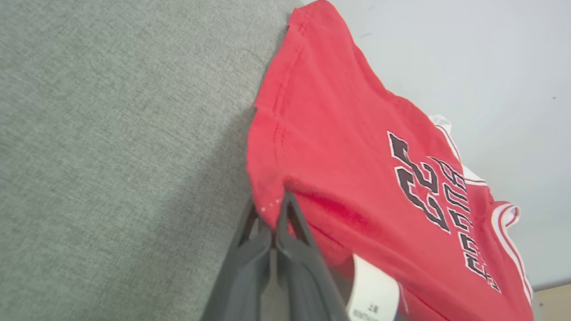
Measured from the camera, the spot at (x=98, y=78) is 131 millimetres away.
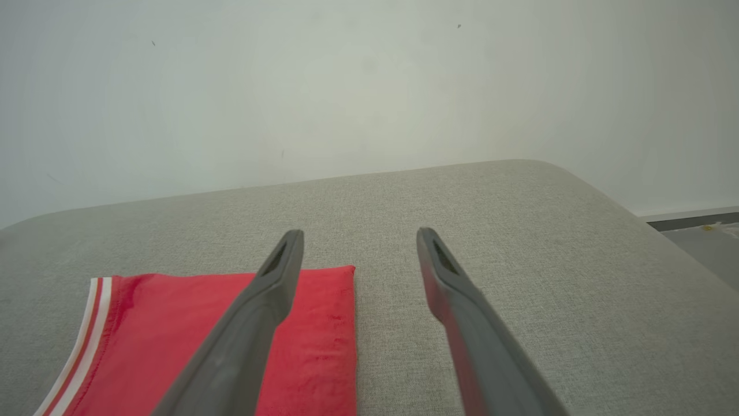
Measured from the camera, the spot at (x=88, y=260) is 335 millimetres away.
